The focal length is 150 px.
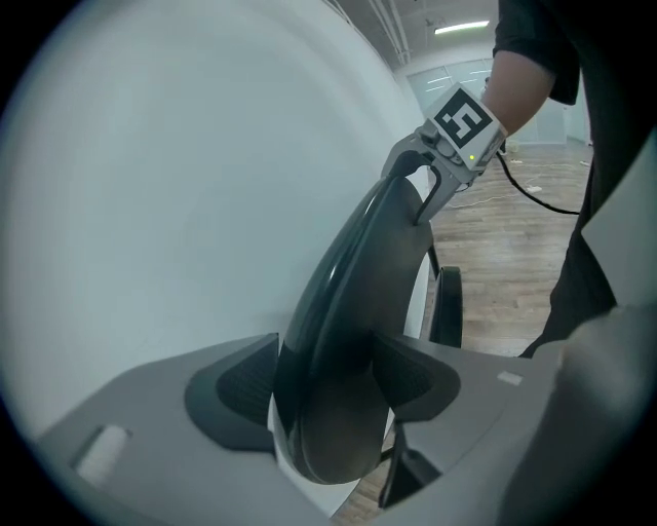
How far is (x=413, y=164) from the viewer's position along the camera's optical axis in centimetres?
20.1

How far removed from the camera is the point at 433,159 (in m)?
0.168

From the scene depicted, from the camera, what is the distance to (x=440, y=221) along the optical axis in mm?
1466

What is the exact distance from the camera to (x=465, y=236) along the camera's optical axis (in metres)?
1.152

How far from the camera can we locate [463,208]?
1422 mm

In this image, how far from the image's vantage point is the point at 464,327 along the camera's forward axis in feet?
2.315

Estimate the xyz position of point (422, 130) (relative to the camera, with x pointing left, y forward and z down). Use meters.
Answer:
(-0.118, 0.143, -0.161)

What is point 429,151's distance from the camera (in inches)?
6.46

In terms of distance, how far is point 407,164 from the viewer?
204 millimetres

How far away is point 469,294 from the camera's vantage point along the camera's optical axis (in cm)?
81.7
